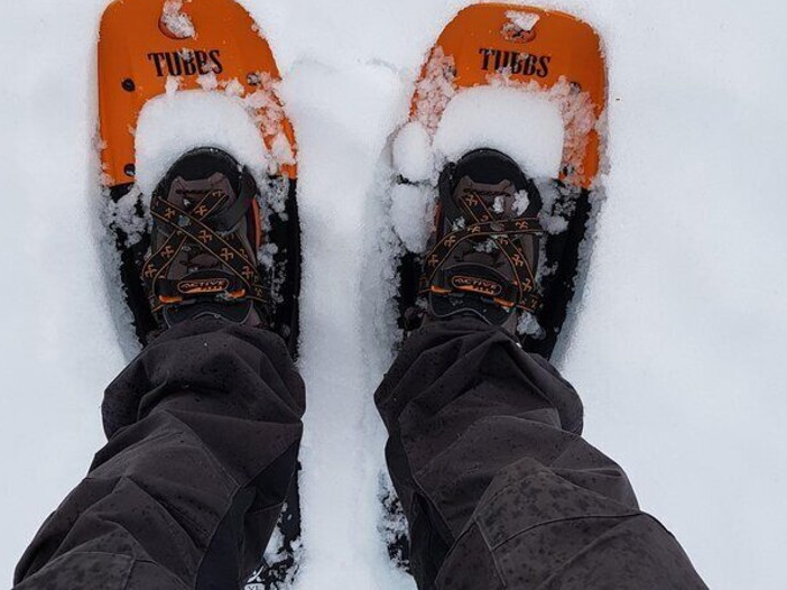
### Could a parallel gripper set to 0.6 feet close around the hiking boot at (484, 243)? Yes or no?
yes

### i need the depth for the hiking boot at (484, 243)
about 4.1 feet

